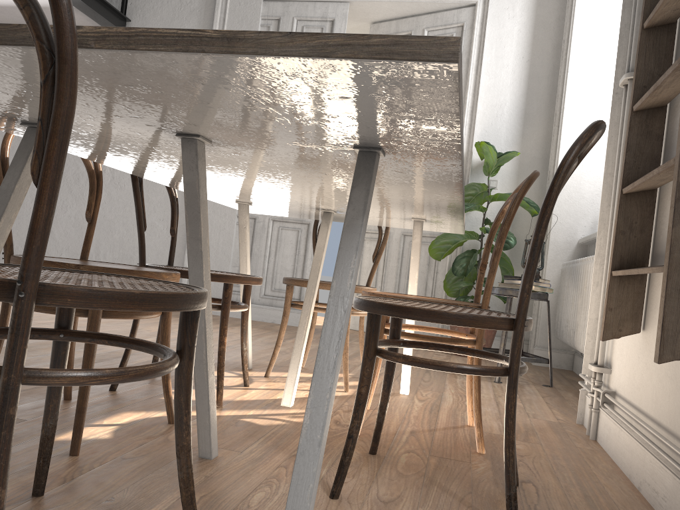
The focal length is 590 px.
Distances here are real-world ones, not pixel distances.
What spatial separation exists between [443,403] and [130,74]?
79.8 inches

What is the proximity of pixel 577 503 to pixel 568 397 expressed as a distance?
1669 millimetres

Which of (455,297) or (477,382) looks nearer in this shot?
(477,382)

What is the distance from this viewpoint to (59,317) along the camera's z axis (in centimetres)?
110

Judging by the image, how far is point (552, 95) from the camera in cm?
466

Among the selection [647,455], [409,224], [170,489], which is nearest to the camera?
[170,489]

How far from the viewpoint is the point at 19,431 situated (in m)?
1.52

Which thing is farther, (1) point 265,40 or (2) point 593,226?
(2) point 593,226

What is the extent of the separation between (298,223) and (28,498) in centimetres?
403

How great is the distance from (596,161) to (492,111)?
3.11 ft

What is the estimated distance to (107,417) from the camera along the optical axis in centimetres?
173

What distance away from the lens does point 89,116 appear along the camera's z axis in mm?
1146

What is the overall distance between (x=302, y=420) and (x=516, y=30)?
13.0 ft

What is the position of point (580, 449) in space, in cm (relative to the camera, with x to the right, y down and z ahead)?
(82, 65, 201)

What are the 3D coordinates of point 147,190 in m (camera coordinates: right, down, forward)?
(-1.76, -0.64, 5.37)

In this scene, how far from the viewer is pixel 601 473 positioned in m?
1.75

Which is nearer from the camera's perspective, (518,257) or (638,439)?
(638,439)

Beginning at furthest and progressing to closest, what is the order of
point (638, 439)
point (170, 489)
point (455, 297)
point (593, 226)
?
point (455, 297)
point (593, 226)
point (638, 439)
point (170, 489)

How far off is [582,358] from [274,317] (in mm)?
2449

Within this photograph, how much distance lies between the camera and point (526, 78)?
4.71m

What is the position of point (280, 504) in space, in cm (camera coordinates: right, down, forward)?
(-13, 52, 125)

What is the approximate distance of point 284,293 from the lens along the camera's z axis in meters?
5.09

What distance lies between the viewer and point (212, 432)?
1.46m
